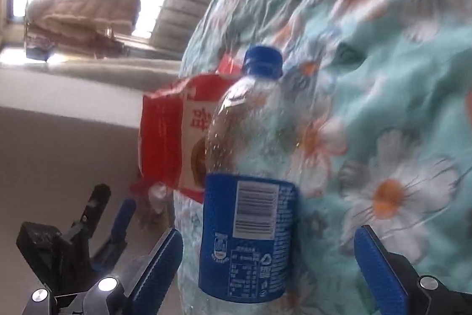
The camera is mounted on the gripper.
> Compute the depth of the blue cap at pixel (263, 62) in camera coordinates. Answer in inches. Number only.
7.4
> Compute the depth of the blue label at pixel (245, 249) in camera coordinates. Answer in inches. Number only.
6.0
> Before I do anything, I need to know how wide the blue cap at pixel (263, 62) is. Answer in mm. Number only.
30
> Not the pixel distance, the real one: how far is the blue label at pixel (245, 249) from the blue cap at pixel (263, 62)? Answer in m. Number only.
0.135
